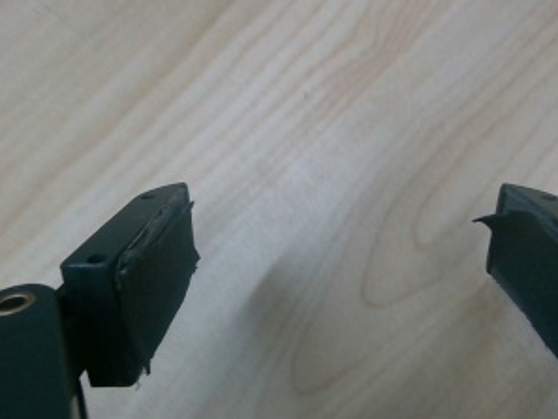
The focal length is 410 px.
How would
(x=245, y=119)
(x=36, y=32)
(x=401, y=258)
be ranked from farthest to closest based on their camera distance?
(x=36, y=32) > (x=245, y=119) > (x=401, y=258)

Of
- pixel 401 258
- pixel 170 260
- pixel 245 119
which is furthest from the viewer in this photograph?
pixel 245 119

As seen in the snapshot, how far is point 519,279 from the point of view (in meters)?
0.084

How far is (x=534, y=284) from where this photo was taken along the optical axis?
79mm

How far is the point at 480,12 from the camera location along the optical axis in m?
0.133

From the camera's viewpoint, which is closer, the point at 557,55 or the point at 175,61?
the point at 557,55

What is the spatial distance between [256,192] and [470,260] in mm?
67

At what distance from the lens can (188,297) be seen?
125mm

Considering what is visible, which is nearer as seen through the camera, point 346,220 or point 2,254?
point 346,220

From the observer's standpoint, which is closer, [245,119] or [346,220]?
[346,220]

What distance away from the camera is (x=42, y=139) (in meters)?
0.163

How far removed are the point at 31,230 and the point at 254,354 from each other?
0.307 feet

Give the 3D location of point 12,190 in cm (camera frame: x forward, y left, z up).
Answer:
(15.8, 9.8, 0.7)

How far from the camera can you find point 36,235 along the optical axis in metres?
0.148

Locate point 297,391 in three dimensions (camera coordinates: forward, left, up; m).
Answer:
(0.109, -0.005, -0.049)

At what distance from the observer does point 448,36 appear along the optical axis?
0.133m

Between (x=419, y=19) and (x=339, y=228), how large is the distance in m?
0.080

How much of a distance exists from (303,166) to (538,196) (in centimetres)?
6.8

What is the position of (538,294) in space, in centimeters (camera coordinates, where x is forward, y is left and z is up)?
(7.7, -5.2, -1.7)

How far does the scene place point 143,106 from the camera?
15.6 centimetres

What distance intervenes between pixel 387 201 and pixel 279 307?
0.044 metres

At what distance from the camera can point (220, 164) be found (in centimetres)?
13.8

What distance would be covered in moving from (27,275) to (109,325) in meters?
0.093
